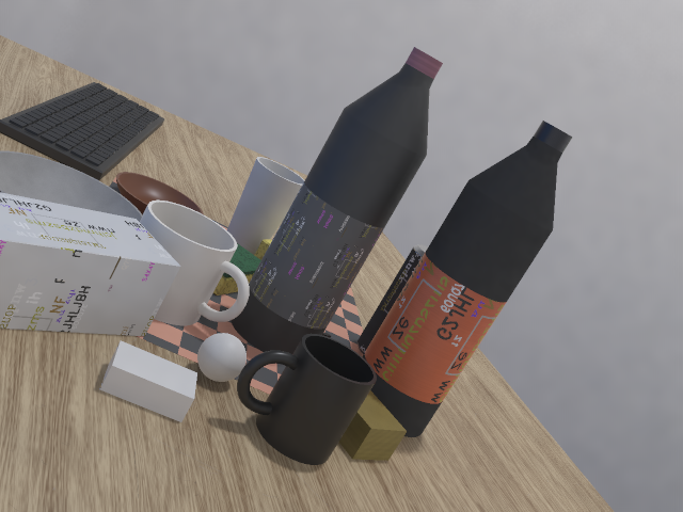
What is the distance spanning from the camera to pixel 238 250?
899 millimetres

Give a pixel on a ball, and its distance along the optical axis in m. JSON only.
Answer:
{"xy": [221, 357], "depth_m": 0.645}

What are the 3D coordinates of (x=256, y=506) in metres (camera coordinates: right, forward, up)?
(-0.057, 0.542, -0.168)

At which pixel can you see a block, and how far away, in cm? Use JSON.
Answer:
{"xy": [149, 382], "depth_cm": 57.2}

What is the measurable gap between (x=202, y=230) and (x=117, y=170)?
313mm

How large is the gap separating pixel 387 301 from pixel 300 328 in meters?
0.148

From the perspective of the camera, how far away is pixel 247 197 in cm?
95.0

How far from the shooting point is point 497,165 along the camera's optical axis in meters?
0.719

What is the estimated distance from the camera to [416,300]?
2.402 feet

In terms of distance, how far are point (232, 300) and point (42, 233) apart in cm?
28.9

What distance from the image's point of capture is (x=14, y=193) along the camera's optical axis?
0.783 m

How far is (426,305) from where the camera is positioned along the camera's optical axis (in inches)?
28.54

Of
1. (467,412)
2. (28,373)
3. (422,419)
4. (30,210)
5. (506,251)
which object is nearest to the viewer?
(28,373)

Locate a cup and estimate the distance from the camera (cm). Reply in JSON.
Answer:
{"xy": [264, 203], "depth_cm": 94.2}

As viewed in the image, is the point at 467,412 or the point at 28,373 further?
the point at 467,412

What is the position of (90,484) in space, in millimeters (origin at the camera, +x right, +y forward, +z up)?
(-148, 477, -135)

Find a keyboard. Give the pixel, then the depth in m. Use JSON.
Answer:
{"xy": [83, 128], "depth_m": 1.058}

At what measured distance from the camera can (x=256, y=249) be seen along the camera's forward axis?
3.181 feet

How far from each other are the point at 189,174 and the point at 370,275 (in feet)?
1.003

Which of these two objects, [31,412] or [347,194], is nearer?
[31,412]

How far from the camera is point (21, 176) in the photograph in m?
0.804
